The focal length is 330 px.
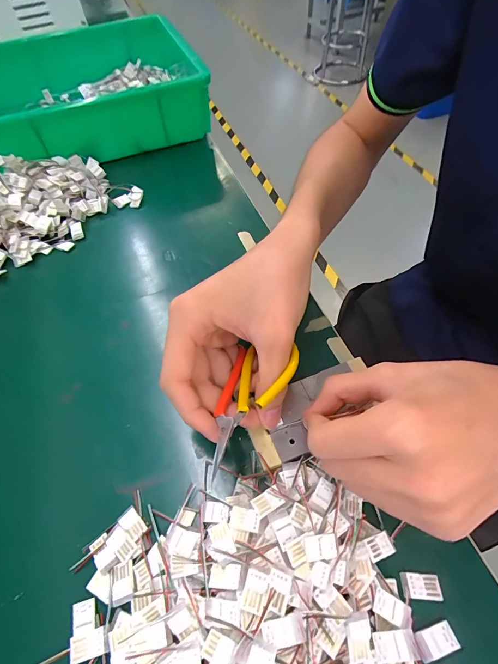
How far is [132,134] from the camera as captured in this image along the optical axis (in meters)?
0.420

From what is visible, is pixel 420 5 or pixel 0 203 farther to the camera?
pixel 0 203

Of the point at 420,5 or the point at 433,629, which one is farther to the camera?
the point at 420,5

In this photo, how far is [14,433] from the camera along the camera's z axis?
1.313 feet

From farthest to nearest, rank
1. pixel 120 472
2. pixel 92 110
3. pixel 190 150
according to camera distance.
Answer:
pixel 190 150 → pixel 92 110 → pixel 120 472

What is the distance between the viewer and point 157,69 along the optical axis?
22.86 inches

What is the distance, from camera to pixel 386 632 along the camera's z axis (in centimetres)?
15.9

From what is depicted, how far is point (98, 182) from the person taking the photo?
409 mm

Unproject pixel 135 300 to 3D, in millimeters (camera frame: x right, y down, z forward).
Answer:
(-104, -28, 303)

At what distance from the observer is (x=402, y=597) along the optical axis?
175 mm

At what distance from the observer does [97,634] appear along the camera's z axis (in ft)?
0.558

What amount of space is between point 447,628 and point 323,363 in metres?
0.161

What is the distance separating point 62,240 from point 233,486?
0.308 m

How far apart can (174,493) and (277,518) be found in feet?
0.234

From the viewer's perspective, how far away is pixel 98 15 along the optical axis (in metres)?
0.912

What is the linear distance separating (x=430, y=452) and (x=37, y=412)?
432 millimetres

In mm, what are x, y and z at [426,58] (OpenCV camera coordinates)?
(140, -216, 272)

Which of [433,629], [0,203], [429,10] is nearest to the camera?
[433,629]

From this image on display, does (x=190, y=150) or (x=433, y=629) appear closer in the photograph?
(x=433, y=629)

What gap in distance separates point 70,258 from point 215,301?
23.5 cm

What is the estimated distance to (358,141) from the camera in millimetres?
352

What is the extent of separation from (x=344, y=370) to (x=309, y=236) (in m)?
0.100

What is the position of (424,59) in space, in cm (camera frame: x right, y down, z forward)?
(13.9, -21.6, 27.4)
